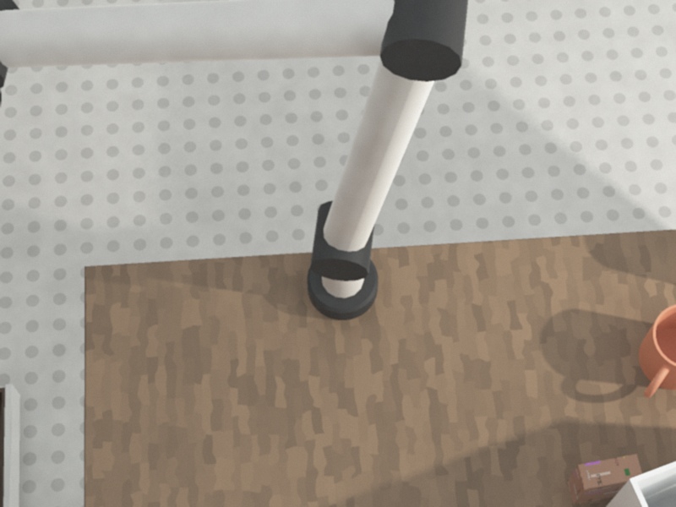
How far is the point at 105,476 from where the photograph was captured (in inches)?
65.60

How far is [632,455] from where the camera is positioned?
1593 mm

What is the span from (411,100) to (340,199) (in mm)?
259

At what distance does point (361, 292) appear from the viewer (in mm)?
1721

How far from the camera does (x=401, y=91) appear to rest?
1.221 metres

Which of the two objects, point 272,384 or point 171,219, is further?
point 171,219

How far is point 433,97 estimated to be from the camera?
276.1 centimetres

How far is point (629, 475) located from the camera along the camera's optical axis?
158.4 centimetres

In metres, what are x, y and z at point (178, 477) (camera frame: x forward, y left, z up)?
(1.666, 0.194, -0.272)

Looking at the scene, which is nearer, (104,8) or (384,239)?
(104,8)

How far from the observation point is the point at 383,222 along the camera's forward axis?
2655 millimetres

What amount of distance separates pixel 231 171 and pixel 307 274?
0.963m

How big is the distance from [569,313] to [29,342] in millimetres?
1197

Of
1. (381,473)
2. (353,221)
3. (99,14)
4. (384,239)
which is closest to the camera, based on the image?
(99,14)

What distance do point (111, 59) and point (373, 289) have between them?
1.948 feet

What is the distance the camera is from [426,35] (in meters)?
1.117

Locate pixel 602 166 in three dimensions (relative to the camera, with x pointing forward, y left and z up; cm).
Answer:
(270.2, -52.2, 17.1)
